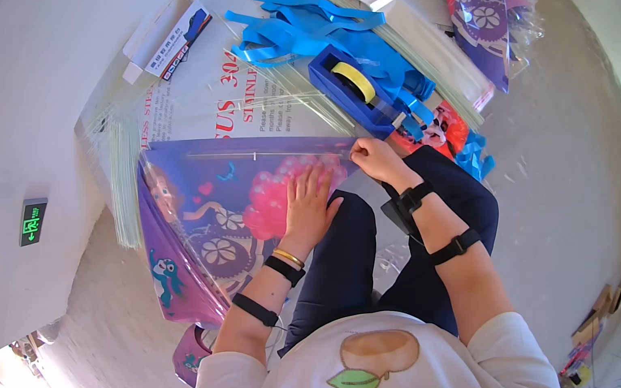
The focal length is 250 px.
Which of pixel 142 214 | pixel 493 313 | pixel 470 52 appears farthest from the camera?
pixel 142 214

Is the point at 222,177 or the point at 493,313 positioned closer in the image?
the point at 493,313

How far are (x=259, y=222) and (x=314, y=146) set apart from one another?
0.676 feet

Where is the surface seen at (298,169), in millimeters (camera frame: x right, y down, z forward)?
(-25, -51, 528)

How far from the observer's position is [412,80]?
47.7 cm

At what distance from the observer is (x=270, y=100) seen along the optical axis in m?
0.518

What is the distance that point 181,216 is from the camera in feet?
1.787

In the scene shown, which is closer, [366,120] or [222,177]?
[366,120]

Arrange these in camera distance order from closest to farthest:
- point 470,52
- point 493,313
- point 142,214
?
point 493,313
point 470,52
point 142,214

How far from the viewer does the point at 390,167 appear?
0.386m

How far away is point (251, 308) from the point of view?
36.9 cm

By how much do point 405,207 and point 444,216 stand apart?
6.9cm

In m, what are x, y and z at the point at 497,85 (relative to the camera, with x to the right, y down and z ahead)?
(0.473, -0.269, 0.455)

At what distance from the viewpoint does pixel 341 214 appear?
19.49 inches

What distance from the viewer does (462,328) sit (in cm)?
25.6

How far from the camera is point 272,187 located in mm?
536

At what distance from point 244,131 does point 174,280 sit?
43.2cm

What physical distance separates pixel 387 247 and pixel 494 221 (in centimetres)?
64.3

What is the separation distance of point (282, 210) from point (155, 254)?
1.239ft

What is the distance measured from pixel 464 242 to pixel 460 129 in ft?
2.156

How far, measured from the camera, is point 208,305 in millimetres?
575

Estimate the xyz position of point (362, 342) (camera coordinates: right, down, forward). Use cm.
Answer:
(5.8, 17.4, 25.1)

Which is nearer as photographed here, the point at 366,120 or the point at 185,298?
the point at 366,120
